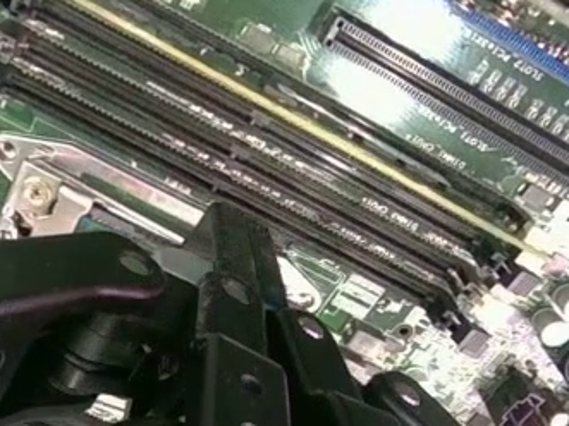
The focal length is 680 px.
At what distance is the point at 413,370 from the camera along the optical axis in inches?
8.48

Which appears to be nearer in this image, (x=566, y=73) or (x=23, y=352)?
(x=23, y=352)

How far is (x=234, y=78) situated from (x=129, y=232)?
0.051 metres

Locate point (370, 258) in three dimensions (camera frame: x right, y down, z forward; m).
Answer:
(0.023, 0.013, 0.195)

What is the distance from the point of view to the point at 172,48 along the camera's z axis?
16.5cm

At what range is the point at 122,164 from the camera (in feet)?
0.605

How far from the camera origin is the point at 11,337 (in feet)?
0.280

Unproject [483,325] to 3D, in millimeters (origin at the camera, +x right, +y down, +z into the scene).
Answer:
(54, 31, 192)

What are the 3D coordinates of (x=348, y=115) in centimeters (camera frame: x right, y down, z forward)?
(1.6, -2.5, 18.3)

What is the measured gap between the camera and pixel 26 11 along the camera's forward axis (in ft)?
0.518

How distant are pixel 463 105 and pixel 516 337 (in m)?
0.079

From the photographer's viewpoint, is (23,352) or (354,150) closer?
(23,352)

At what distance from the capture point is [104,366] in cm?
10.3

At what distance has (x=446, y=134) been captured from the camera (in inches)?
7.39

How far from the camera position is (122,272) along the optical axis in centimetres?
10.4

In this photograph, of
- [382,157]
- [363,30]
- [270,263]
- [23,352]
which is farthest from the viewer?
[382,157]

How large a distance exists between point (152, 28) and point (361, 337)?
0.104 metres

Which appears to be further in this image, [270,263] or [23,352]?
[270,263]

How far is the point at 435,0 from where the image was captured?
0.174m

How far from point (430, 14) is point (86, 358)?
0.396 feet

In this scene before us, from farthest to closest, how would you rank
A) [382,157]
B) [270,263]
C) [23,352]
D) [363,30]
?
[382,157]
[363,30]
[270,263]
[23,352]

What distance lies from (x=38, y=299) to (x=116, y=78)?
0.319ft

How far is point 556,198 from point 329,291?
66 millimetres
